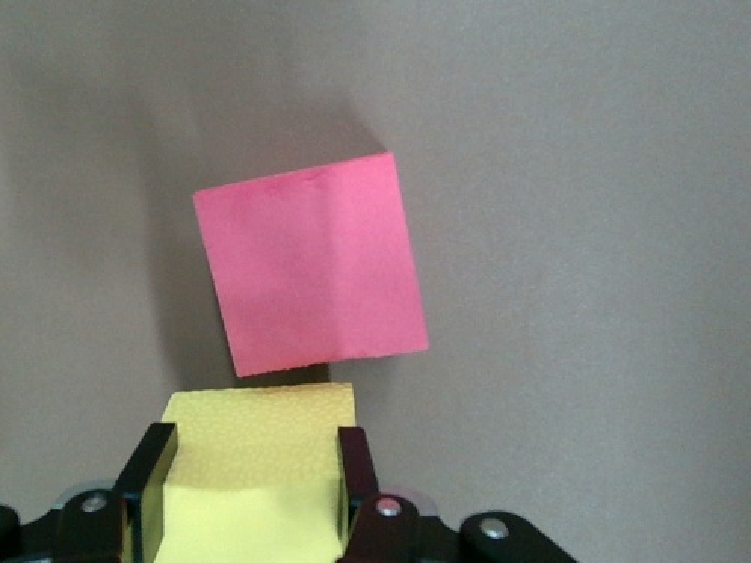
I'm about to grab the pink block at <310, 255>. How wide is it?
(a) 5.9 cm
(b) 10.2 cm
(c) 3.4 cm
a
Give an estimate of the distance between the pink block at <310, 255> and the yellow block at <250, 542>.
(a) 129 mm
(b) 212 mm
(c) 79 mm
c
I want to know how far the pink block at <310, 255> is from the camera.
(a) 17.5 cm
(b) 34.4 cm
a
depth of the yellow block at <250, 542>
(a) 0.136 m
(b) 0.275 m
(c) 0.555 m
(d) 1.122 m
a
